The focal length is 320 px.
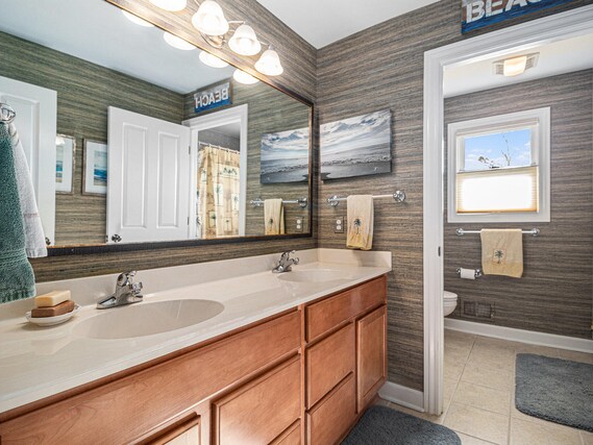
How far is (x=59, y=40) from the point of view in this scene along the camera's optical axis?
3.49 feet

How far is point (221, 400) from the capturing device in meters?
0.90

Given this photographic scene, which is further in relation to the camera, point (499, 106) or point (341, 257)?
point (499, 106)

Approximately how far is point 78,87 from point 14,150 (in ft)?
1.74

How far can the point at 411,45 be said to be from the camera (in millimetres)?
1976

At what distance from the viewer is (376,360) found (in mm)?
1835

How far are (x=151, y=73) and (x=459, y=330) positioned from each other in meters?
3.40

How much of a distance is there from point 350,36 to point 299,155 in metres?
0.89

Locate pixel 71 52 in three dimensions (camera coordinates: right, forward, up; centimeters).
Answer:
(-77, 109, 58)

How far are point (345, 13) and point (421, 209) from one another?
128cm

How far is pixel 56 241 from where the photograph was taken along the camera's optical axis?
41.7 inches

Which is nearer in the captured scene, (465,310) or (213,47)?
(213,47)

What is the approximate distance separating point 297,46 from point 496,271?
2.58 metres

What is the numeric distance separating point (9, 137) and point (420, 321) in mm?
2006

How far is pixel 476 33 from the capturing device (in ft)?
5.86

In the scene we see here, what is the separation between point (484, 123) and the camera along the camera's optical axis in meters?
3.15

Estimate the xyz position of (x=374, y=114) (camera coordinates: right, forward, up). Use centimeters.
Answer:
(50, 208, 69)

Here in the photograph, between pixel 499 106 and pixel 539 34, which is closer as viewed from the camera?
pixel 539 34

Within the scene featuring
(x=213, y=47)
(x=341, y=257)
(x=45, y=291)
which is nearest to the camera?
(x=45, y=291)

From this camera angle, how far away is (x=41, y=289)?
1009 millimetres

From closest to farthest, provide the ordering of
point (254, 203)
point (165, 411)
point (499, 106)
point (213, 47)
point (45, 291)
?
point (165, 411)
point (45, 291)
point (213, 47)
point (254, 203)
point (499, 106)

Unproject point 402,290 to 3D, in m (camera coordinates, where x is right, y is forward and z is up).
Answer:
(0.65, 2.00, -0.42)

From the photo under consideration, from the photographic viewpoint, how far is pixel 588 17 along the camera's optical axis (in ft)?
5.02
